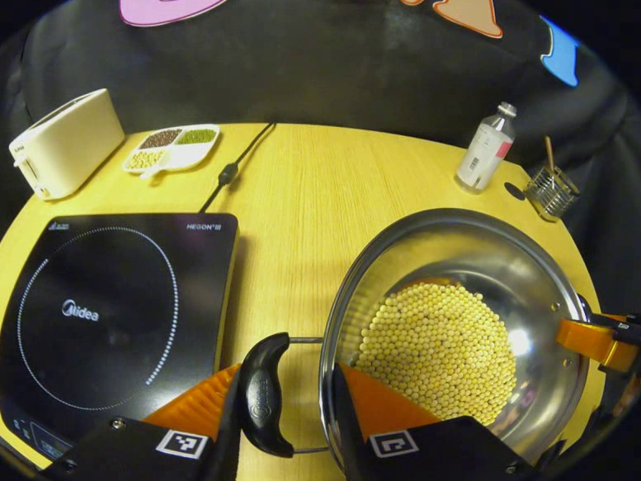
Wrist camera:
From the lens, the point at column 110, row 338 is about 14.2cm away.
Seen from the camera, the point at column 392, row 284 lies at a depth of 20.5cm.
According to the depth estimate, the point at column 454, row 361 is 17.9cm from the camera.
